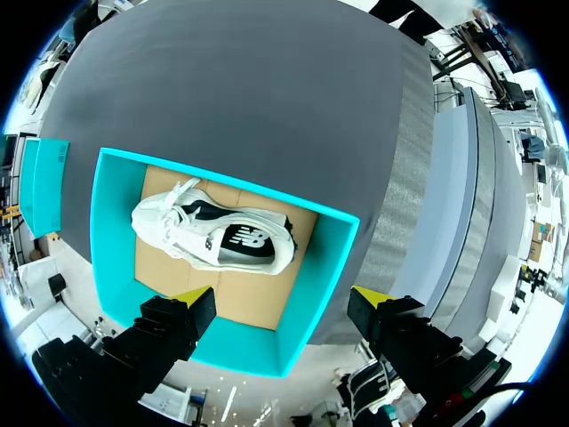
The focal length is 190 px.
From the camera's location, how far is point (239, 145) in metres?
0.312

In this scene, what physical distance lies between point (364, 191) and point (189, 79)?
1.415ft

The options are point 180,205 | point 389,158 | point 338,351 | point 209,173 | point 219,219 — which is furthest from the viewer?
point 338,351

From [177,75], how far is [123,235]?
354mm

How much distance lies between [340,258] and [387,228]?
222 mm

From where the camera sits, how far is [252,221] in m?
0.239

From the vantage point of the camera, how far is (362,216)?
0.352 meters

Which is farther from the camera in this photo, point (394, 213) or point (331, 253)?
point (394, 213)

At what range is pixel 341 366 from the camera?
1.418m

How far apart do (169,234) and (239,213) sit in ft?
0.356

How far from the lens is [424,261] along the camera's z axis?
44.4 cm

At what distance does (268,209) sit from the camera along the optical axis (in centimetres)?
33.0

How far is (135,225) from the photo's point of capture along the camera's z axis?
0.250 meters

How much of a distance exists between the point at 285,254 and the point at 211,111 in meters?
0.291

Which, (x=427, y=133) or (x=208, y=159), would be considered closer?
(x=208, y=159)

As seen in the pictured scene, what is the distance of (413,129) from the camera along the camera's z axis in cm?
33.4

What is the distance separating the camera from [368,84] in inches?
12.14

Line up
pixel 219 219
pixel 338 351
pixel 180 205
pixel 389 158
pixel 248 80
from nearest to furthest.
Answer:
pixel 219 219
pixel 180 205
pixel 248 80
pixel 389 158
pixel 338 351

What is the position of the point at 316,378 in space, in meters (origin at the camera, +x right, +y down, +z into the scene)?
(0.357, 1.694, 1.427)

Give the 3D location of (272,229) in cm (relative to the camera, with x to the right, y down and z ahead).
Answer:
(-1.4, 1.5, 24.1)

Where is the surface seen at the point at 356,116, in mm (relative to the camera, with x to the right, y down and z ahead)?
(149, -204, 319)

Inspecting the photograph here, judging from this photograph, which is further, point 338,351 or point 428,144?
point 338,351

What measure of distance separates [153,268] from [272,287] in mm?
263
